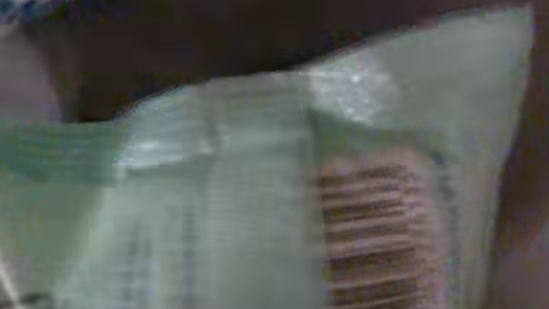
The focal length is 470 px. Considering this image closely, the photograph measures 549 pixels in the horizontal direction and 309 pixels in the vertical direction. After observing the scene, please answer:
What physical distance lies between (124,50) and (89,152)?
0.019 m

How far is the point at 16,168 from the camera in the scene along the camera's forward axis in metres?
0.083

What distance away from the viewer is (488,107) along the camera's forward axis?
0.266 feet

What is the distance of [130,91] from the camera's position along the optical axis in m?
0.082

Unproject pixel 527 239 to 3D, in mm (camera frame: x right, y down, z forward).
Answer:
(49, 17, 92)

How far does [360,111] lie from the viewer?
8.0 cm

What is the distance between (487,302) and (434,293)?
27 millimetres

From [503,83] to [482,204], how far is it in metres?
0.022

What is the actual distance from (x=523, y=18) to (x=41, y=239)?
0.092 m

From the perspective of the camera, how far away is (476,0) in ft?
0.258

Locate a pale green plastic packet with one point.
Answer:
(245,248)

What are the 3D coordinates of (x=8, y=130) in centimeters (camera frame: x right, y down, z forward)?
(-4.8, -0.4, 8.5)

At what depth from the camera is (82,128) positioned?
0.274ft

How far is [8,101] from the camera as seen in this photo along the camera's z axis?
84 mm

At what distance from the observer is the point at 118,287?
7.6cm
